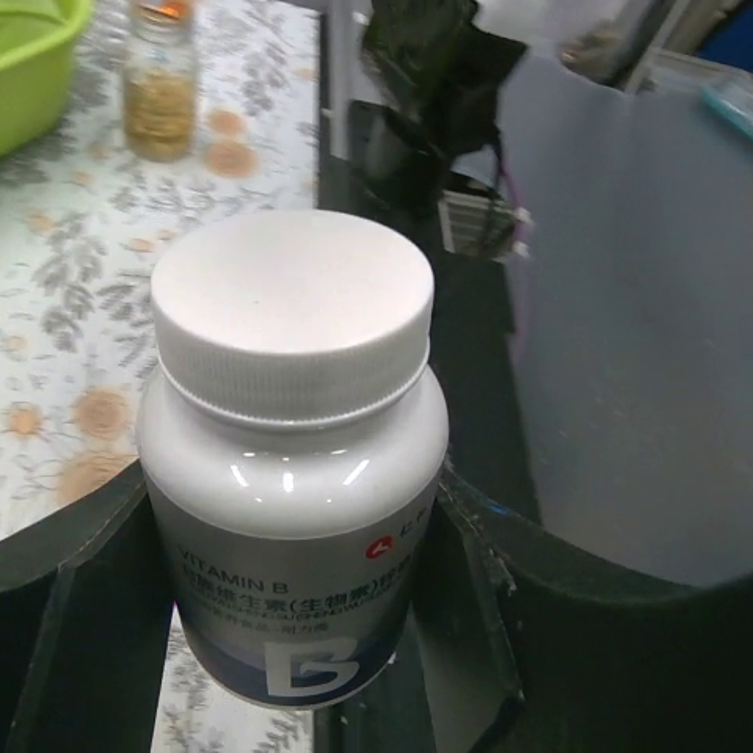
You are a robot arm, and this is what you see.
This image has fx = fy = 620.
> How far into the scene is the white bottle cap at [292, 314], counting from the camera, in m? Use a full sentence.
The camera is separated from the white bottle cap at [292, 314] by 0.08 meters.
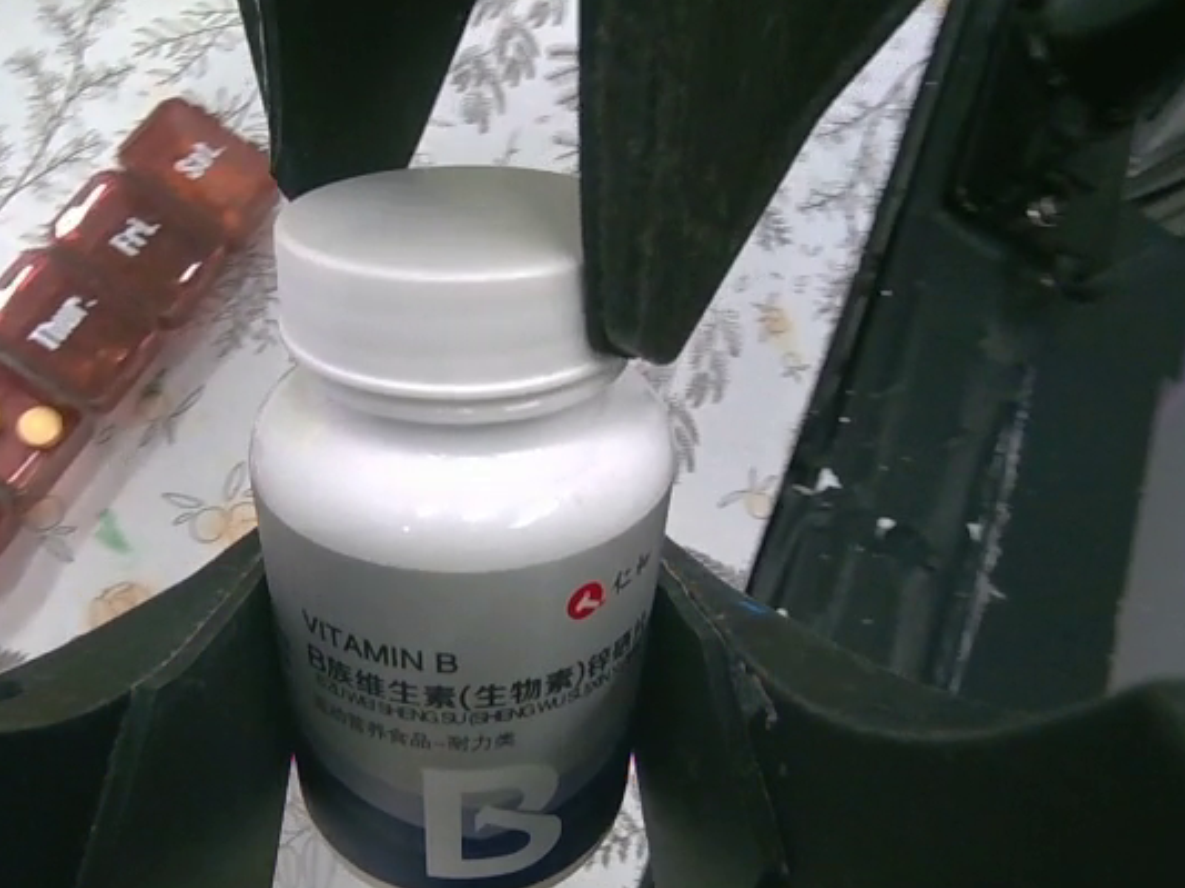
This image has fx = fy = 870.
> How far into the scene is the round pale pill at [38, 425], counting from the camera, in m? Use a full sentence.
The camera is separated from the round pale pill at [38, 425] by 0.22 meters.
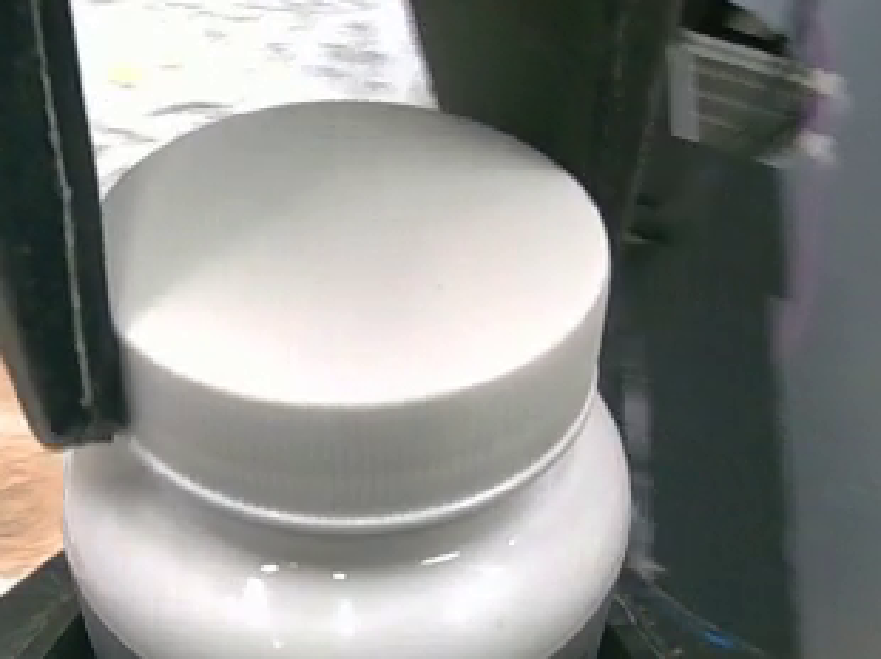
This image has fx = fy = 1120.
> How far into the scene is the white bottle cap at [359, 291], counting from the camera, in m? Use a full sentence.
The camera is separated from the white bottle cap at [359, 291] by 0.08 meters.
